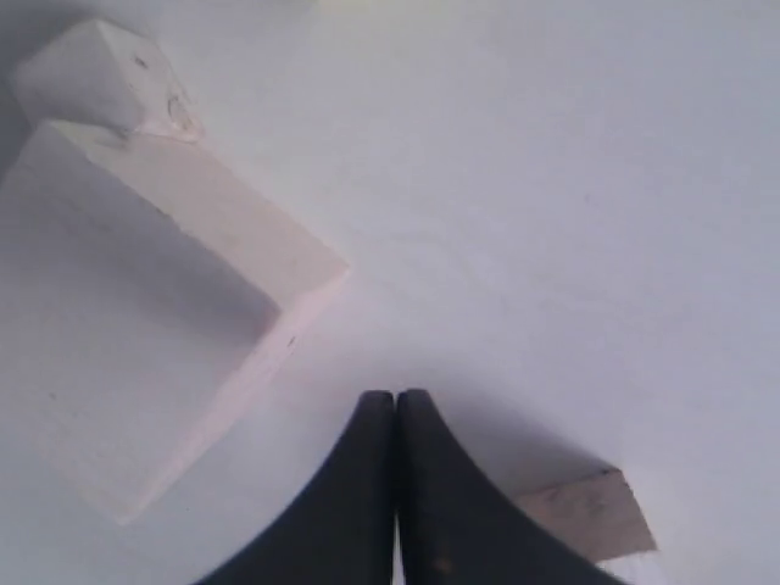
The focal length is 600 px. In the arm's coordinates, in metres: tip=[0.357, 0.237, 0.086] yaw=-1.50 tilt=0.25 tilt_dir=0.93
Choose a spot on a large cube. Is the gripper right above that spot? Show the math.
Large cube: pixel (161, 289)
Where the gripper would land: (441, 308)
Offset right in the image ~ -0.064 m
Offset up in the image ~ 0.021 m
Image right, in the arm's axes = (cos(yaw), sin(yaw)) = (cos(-1.50), sin(-1.50)) = (0.071, -0.997)
Image up, in the arm's axes = (-sin(yaw), cos(yaw)) = (0.997, 0.071)
Move = offset right * image right + offset up * image up = -0.064 * (0.071, -0.997) + 0.021 * (0.997, 0.071) = (0.016, 0.065) m
Goal = tip + move = (0.357, 0.237) + (0.016, 0.065) = (0.373, 0.302) m
Distance to move = sqrt(0.016**2 + 0.065**2) = 0.067 m
Lined up (within 0.02 m)? 0.067 >= 0.02, so no
